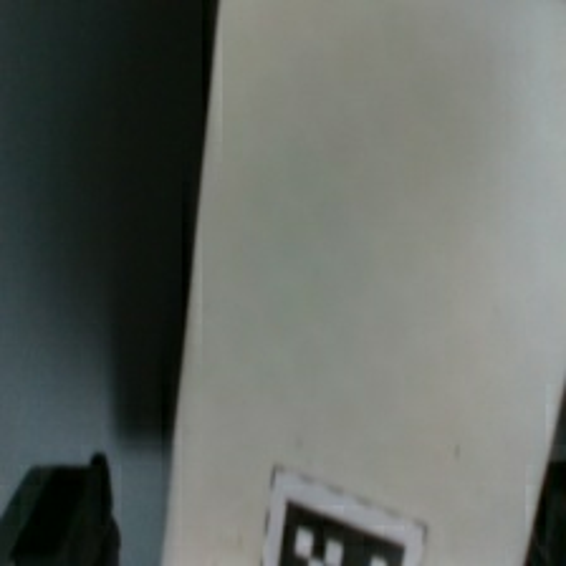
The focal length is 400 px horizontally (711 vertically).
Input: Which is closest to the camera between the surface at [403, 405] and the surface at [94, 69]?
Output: surface at [403, 405]
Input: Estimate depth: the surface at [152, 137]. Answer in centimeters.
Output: 9.0
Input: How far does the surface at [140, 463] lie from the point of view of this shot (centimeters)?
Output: 10.0
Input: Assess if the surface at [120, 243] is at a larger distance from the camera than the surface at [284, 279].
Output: yes
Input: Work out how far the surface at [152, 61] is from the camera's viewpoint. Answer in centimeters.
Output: 8.8
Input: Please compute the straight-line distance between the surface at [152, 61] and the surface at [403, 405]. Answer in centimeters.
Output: 6.6
